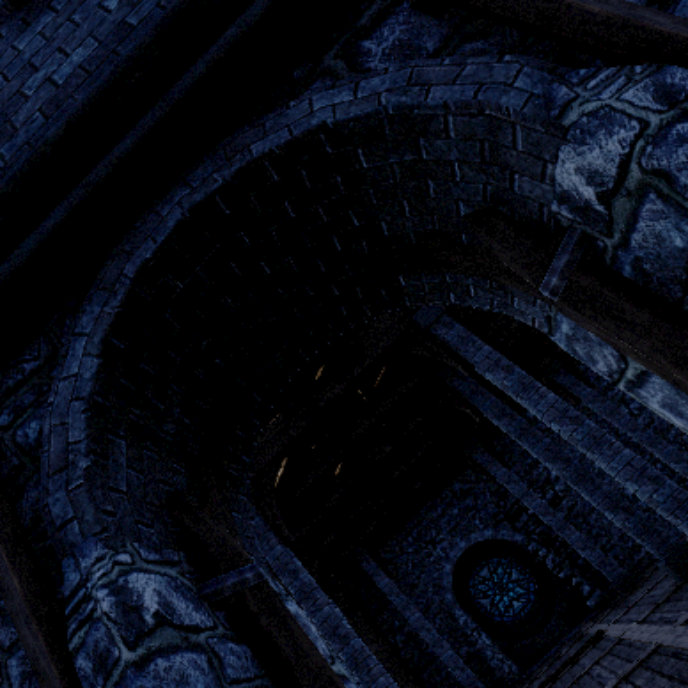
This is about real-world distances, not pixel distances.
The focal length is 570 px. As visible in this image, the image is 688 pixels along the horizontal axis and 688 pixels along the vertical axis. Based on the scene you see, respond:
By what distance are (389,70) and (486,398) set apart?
928 cm

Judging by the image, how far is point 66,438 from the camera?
2782 millimetres

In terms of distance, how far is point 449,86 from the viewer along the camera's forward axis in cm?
303

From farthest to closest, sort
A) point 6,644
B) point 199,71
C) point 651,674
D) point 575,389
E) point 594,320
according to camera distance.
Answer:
point 575,389, point 651,674, point 594,320, point 199,71, point 6,644

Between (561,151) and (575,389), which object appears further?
(575,389)

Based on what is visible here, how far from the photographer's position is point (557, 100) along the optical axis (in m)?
2.79

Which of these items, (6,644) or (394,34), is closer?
(6,644)

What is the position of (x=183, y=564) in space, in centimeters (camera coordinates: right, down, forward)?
(-91, 125, 301)

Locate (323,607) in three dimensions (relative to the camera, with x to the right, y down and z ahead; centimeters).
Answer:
(-34, 407, 846)

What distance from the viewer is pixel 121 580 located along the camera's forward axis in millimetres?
2366

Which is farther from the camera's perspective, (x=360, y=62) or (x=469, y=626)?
(x=469, y=626)

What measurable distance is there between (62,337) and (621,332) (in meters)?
3.14

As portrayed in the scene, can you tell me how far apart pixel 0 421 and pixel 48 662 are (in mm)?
1503

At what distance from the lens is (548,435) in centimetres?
1989

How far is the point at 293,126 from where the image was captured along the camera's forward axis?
3239mm

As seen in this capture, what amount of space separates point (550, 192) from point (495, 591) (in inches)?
741

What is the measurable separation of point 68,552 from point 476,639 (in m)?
17.8

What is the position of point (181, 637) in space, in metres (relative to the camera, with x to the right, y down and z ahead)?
(-0.73, 1.32, 2.37)

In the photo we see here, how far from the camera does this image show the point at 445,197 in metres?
3.66

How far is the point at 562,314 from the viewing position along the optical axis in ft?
13.4

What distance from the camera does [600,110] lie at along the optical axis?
104 inches

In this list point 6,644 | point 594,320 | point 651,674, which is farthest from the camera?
point 651,674

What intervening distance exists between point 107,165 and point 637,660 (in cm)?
774
